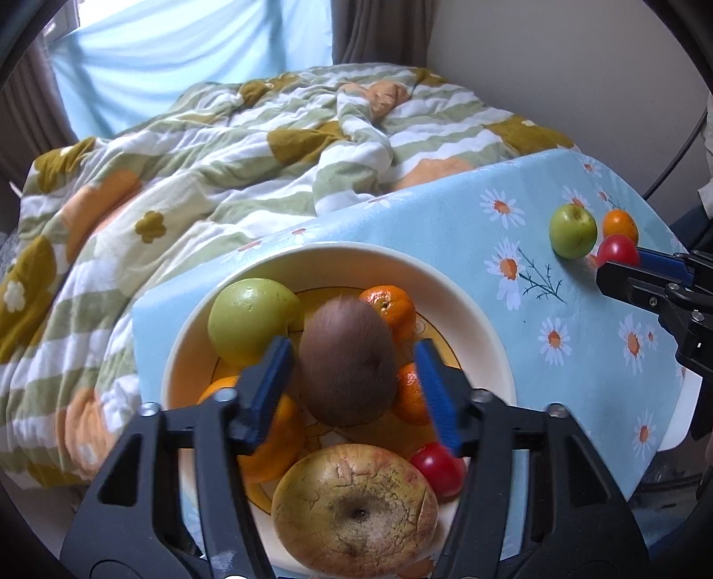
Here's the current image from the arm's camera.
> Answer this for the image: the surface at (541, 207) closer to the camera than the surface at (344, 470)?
no
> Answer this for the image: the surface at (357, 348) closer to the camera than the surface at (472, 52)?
yes
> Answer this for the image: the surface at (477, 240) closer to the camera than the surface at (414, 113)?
yes
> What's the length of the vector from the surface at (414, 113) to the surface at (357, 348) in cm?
79.4 cm
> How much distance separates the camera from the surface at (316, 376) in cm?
11.8 cm
